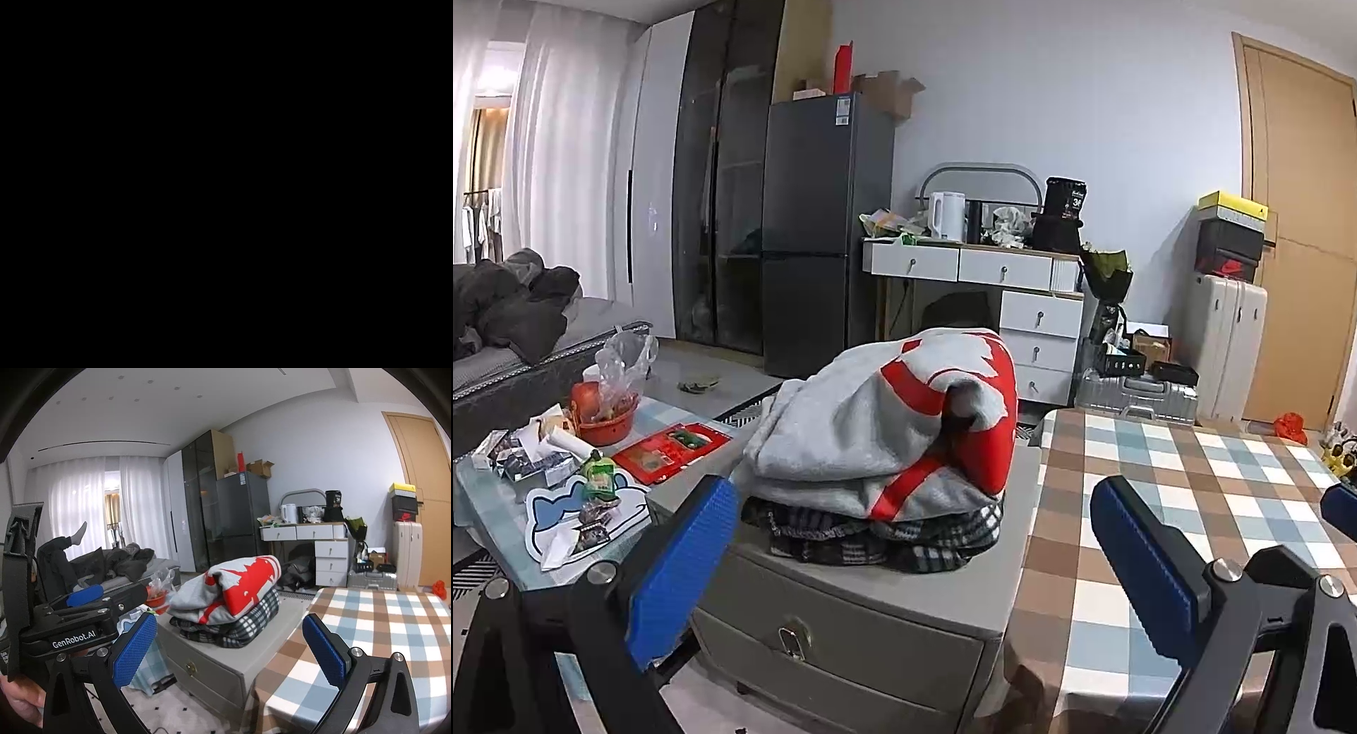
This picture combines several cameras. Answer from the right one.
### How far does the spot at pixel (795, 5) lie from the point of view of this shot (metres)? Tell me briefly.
Depth: 1.57m.

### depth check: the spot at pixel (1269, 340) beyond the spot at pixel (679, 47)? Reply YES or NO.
NO

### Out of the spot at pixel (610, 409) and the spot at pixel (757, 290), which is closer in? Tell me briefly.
Going with the spot at pixel (610, 409).

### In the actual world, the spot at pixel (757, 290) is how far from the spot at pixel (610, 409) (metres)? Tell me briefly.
About 1.57m.

